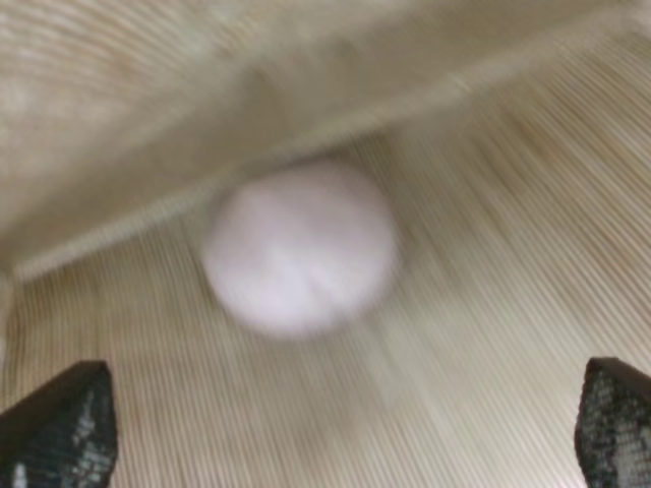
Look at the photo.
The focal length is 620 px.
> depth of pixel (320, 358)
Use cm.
25.2cm.
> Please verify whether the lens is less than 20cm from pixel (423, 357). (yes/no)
no
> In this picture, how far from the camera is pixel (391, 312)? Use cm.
That's 25.1cm.
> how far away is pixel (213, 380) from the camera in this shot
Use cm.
The camera is 25.9cm from pixel (213, 380).
